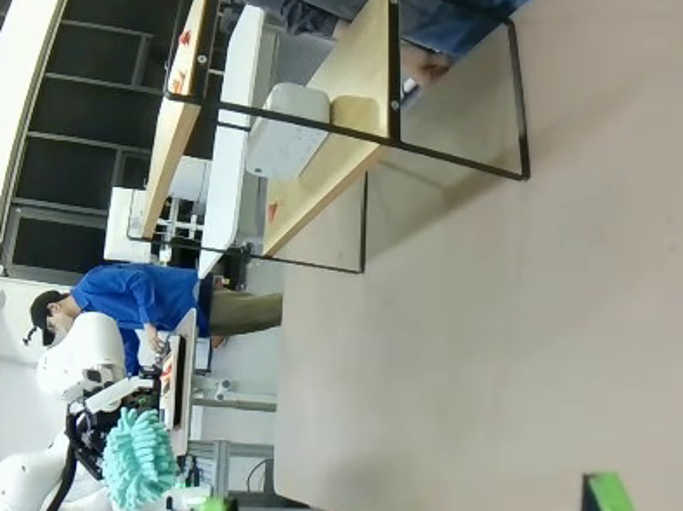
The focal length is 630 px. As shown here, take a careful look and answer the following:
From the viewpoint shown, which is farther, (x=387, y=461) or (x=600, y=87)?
(x=387, y=461)

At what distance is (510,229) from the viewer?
60.7cm

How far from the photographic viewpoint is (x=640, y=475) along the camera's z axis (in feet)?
1.31

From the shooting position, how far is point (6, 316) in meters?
5.06

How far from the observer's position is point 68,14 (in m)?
5.45

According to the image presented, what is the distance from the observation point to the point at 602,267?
479 millimetres

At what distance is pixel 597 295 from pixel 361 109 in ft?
0.97

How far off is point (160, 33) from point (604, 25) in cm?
596.4

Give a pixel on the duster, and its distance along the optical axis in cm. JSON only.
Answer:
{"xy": [139, 452], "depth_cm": 64.9}

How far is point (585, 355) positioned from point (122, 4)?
20.372 feet

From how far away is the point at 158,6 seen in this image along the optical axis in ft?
18.93

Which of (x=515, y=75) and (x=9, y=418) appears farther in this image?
(x=9, y=418)

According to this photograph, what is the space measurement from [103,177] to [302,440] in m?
5.08

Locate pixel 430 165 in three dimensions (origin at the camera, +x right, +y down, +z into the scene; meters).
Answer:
(0.112, -0.115, 0.786)

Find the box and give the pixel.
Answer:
[290,127]

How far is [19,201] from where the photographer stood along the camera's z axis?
529.5cm

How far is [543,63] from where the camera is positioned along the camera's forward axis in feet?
1.94

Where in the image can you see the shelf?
(335, 134)

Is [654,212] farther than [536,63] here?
No

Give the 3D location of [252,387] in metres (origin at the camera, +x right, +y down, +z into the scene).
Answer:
(-0.447, 0.653, 3.084)
